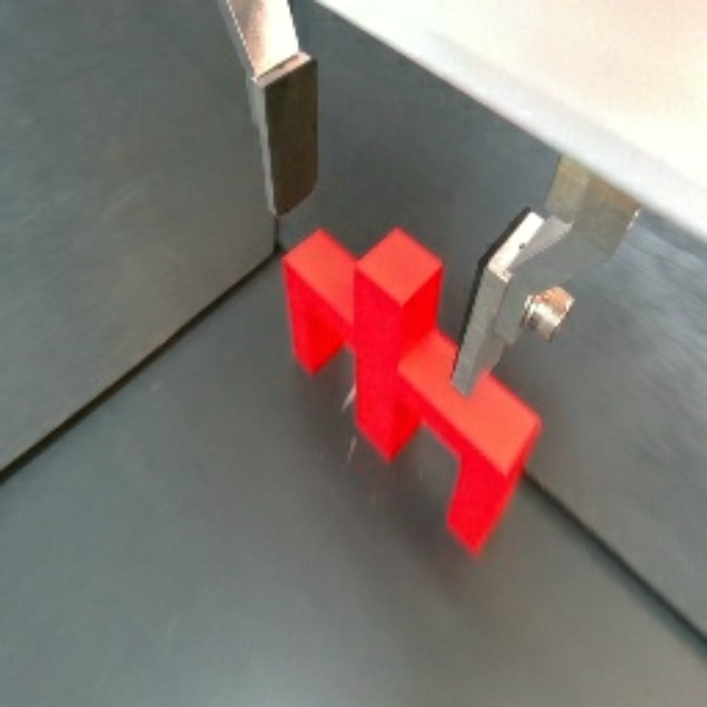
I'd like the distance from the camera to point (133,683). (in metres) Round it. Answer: 0.21
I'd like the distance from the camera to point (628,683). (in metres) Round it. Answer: 0.21
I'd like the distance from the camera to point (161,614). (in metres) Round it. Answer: 0.23
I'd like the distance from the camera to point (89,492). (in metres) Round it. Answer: 0.26
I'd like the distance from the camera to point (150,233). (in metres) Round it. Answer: 0.31
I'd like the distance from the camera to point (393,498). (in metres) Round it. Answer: 0.26
